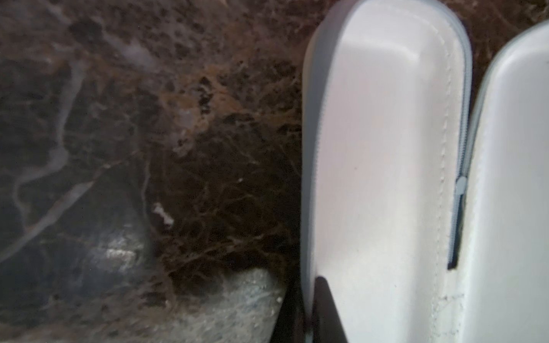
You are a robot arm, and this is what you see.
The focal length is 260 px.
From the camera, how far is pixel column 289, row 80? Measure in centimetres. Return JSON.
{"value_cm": 9.4}

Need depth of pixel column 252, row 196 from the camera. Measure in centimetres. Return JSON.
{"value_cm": 10.2}

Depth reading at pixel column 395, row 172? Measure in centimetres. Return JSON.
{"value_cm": 10.9}

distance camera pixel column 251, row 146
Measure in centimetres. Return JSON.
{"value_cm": 9.7}

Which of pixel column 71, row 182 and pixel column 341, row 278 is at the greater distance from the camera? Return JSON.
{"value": "pixel column 341, row 278"}

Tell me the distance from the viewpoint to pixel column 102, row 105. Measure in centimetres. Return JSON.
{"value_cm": 8.3}

